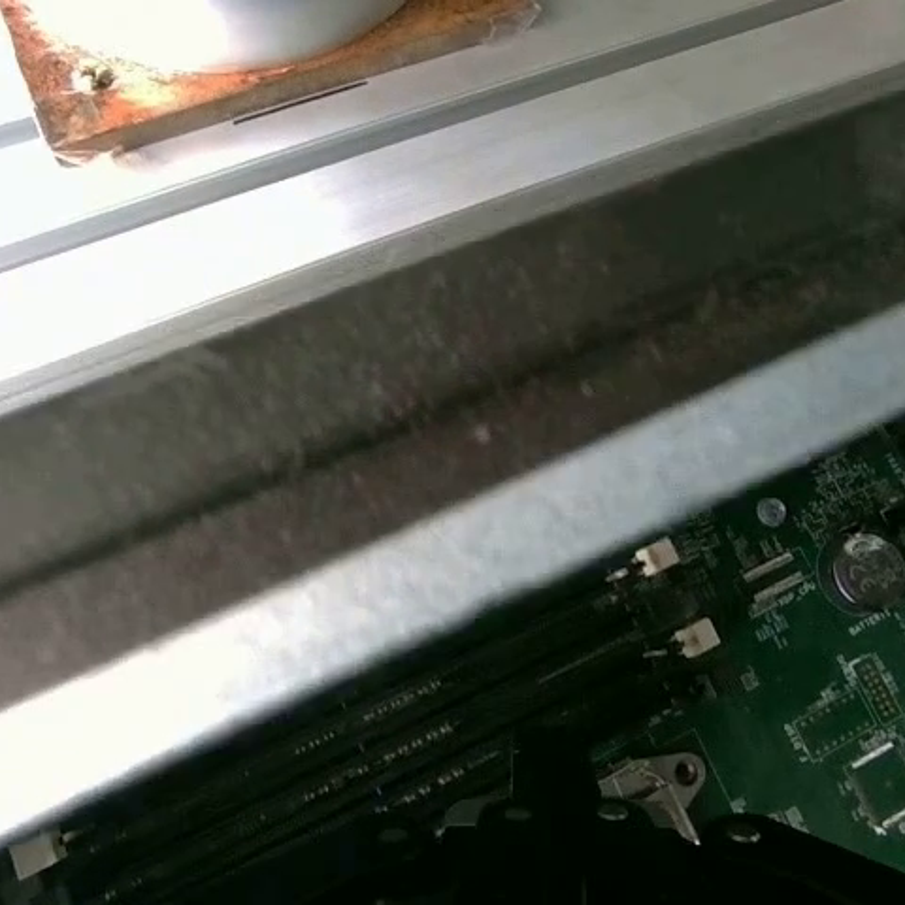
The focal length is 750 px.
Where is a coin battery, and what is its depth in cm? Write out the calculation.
Pixel: (868, 564)
Edges: (869, 530), (869, 613)
Apparent span = 613 − 530 = 83 px
Real span ≈ 2.1 cm
Depth = focal length × real span / apparent span = 750 × 2.1 / 83 = 19.0 cm
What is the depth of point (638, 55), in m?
0.25
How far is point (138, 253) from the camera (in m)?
0.22
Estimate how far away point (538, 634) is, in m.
0.18
